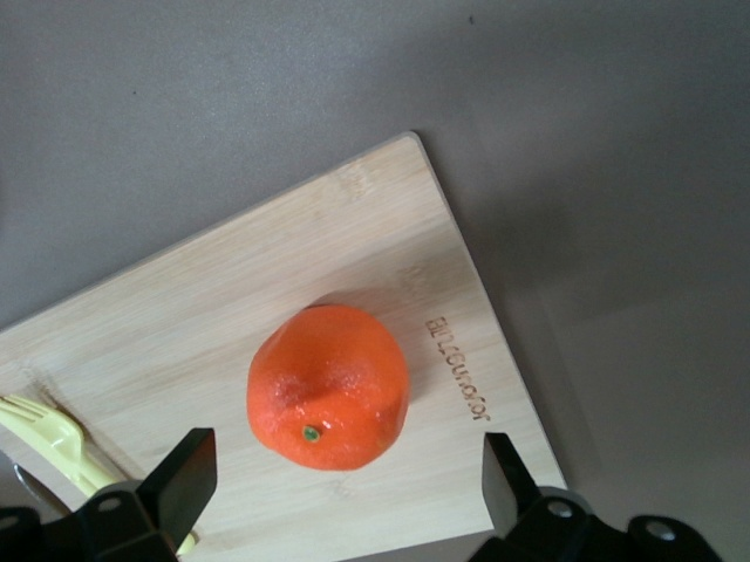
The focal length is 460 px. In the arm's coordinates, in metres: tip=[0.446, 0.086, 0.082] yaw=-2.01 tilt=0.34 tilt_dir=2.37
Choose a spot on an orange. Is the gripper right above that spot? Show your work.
Orange: pixel (328, 386)
Spot straight below the gripper: (358, 420)
Error right in the picture ≈ -0.011 m
Error up in the picture ≈ 0.015 m
Picture right, in the arm's axes = (cos(yaw), sin(yaw)) = (cos(-2.01), sin(-2.01)) = (-0.425, -0.905)
Picture up, in the arm's axes = (-sin(yaw), cos(yaw)) = (0.905, -0.425)
Move = error right × picture right + error up × picture up = -0.011 × (-0.425, -0.905) + 0.015 × (0.905, -0.425) = (0.018, 0.004) m
Goal = tip + move = (0.446, 0.086) + (0.018, 0.004) = (0.464, 0.090) m
Length of the move = √(0.018² + 0.004²) = 0.018 m
Lined up (within 0.02 m)? 0.018 < 0.02, so yes
